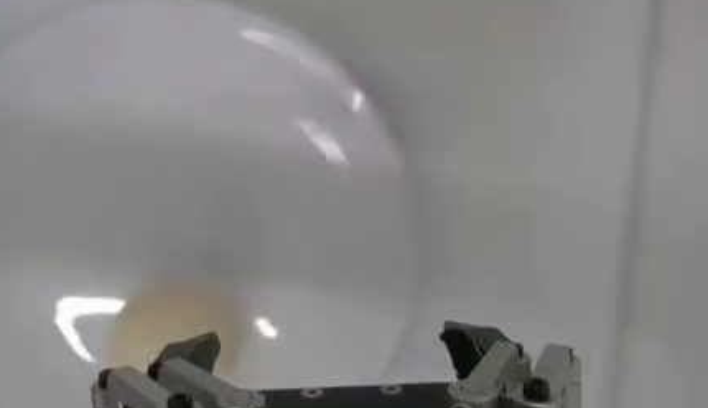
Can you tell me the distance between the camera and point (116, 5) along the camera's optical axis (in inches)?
14.26

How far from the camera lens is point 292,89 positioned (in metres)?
0.391

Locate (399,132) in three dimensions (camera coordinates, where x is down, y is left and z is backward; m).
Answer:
(-0.055, -0.033, -0.424)

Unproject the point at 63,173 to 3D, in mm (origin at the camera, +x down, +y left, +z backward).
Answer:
(-20, 195, -348)

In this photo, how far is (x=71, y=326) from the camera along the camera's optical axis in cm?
34.9

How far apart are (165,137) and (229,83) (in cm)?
5.9

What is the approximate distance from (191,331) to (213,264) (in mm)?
49

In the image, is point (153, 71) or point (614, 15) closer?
point (153, 71)

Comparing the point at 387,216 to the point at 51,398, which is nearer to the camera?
the point at 51,398

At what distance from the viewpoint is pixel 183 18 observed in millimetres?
373

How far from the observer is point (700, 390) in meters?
0.503

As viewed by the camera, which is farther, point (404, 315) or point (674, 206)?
point (674, 206)

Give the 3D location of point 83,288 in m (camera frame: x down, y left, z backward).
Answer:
(0.057, 0.183, -0.351)

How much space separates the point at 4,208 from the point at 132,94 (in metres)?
0.112

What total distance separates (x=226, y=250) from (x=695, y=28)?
45.3 centimetres

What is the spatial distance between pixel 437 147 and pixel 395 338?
151 mm

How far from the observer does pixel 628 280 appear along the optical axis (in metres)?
0.482

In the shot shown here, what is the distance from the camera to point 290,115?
0.393m

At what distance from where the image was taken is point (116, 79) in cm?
35.7

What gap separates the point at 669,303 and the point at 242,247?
14.64 inches

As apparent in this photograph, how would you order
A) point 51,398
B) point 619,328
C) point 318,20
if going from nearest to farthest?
point 51,398, point 318,20, point 619,328

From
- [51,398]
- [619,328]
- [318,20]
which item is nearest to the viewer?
[51,398]

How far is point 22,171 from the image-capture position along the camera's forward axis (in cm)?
34.1
